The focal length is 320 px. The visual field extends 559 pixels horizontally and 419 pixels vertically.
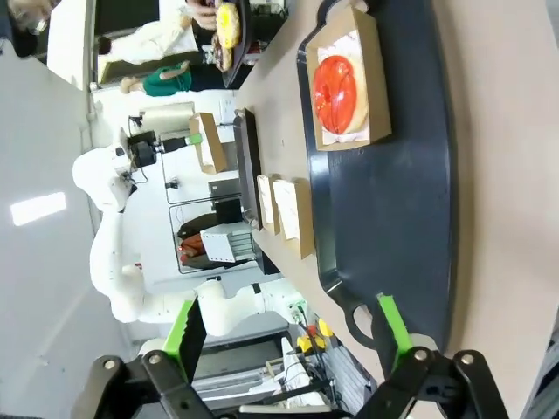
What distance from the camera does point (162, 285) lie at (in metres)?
4.568

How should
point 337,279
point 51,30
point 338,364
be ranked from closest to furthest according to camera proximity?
point 337,279
point 338,364
point 51,30

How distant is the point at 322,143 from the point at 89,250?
406.8cm

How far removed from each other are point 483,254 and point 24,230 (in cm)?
305.1

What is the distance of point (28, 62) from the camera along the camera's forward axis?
212.3 centimetres

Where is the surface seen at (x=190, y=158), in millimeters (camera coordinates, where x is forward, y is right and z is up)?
(4456, -1308, 864)

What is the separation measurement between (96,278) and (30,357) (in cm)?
190.4

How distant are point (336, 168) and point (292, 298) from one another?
786 mm

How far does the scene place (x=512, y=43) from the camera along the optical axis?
0.146 meters

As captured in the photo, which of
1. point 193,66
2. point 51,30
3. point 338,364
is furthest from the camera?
point 51,30

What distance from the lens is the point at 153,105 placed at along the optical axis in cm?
416.6

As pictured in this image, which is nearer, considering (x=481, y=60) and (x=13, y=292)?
(x=481, y=60)

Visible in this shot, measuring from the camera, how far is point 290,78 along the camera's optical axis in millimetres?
566

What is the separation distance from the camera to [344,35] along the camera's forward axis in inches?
11.97

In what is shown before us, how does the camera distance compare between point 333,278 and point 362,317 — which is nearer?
point 362,317

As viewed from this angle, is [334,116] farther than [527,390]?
Yes

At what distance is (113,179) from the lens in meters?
0.732

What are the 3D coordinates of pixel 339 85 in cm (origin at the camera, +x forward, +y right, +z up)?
(31.9, 6.4, 14.3)

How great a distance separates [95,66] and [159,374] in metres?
5.390

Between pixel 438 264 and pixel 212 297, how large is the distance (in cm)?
96.4

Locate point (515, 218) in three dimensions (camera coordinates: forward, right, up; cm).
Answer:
(17.9, 16.6, -0.1)

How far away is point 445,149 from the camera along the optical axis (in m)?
0.233

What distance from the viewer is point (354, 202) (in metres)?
0.407
